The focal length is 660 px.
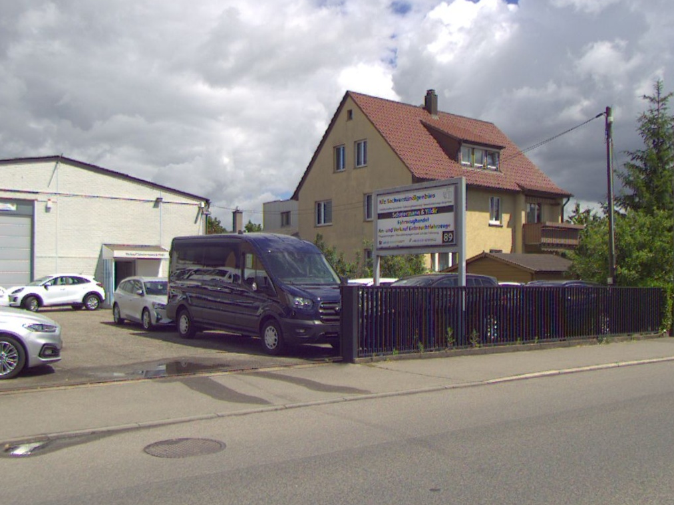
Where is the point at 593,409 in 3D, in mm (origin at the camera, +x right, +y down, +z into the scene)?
(3001, 1785, 7994)

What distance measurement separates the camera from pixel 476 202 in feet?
115

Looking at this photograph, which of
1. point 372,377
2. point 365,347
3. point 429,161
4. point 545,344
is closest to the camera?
point 372,377

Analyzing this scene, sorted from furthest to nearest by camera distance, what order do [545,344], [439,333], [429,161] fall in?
1. [429,161]
2. [439,333]
3. [545,344]

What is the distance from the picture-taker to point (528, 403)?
846 cm

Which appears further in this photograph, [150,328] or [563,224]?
[563,224]

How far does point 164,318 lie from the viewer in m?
17.4

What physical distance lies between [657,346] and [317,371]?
9.26 metres

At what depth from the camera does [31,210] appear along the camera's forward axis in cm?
2770

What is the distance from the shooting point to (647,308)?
1977 centimetres

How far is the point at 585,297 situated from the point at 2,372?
45.0 feet

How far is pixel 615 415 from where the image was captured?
24.8 feet

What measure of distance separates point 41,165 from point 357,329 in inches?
846

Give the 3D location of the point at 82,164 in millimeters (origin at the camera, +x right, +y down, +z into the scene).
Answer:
(-11670, -3912, 29259)

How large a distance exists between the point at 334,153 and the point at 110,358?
26.7 meters

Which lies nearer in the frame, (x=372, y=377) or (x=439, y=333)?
(x=372, y=377)

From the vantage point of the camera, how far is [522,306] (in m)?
15.4

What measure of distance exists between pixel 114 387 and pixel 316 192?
29309 mm

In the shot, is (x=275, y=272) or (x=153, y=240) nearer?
(x=275, y=272)

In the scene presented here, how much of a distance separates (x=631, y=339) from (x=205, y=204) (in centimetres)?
2209

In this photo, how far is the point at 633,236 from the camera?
68.9 ft

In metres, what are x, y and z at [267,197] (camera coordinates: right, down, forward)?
(-8.40, -6.32, 78.59)

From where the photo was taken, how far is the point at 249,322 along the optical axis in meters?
13.3
